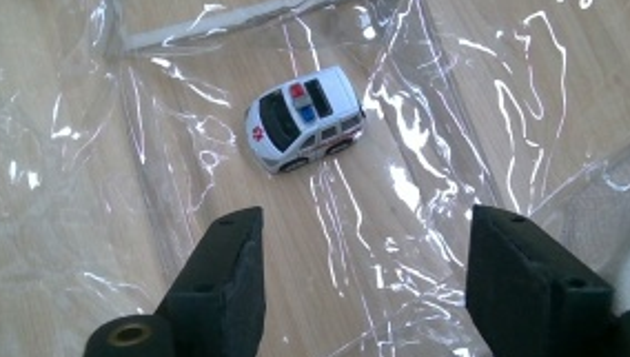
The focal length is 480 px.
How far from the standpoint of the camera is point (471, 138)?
0.294 m

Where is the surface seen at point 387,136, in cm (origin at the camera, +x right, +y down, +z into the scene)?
(4.3, -2.5, 28.9)

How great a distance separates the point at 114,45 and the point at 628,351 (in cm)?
29.7

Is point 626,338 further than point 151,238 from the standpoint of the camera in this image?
No

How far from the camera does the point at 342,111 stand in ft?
0.803

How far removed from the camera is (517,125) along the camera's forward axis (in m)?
0.301

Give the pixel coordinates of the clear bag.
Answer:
[134, 165]

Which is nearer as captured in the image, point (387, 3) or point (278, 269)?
point (278, 269)

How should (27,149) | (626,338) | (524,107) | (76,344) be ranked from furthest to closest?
(524,107) → (27,149) → (76,344) → (626,338)

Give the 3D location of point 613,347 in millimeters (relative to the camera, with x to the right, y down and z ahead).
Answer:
(42, 24, 65)

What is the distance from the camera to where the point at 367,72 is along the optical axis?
0.983 feet

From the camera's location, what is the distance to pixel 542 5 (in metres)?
0.326

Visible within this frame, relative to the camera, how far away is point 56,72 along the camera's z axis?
0.926ft

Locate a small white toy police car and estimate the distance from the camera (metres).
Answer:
(305, 116), 0.241 metres

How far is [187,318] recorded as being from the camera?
0.231 ft

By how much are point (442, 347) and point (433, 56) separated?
176 mm

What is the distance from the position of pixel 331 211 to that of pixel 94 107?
14.7 centimetres

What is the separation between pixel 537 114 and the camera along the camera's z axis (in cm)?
30.4

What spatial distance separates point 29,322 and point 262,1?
224 mm
